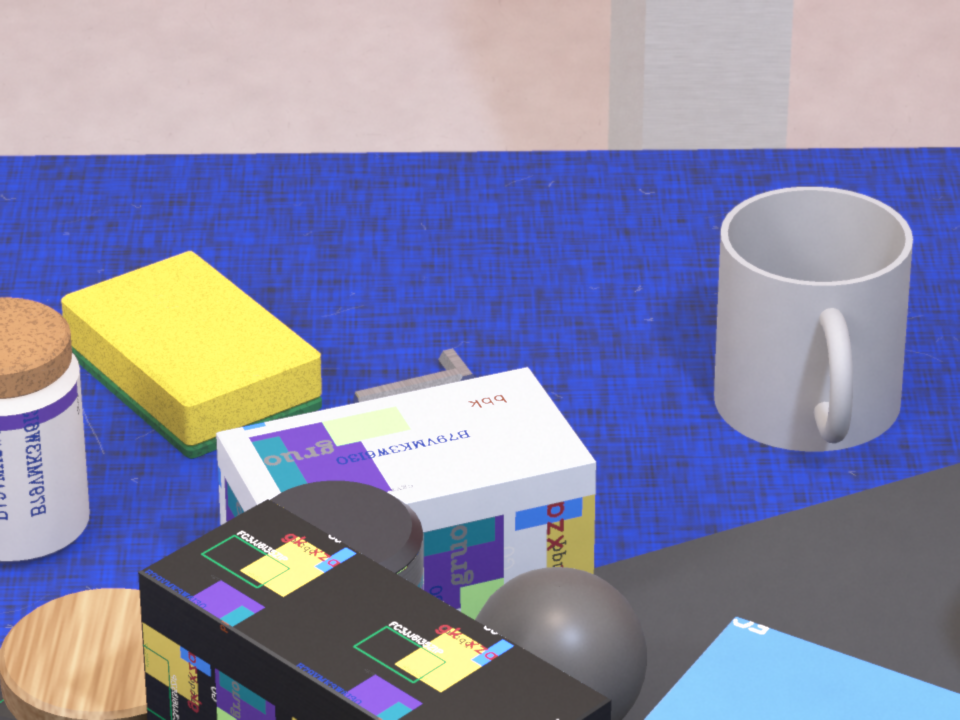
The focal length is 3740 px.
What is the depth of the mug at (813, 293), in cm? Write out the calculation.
Actual size ≈ 11.8 cm
Endpoints: (807, 450), (818, 187)
Size in pixels = √((818 − 807)² + (450 − 187)²) = 263 px
Distance from the camera = focal length × actual size / size in pixels = 3740 × 11.8 / 263 = 167.8 cm
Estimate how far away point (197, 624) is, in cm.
119.8
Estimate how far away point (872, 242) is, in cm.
164.7
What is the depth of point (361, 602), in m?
1.20
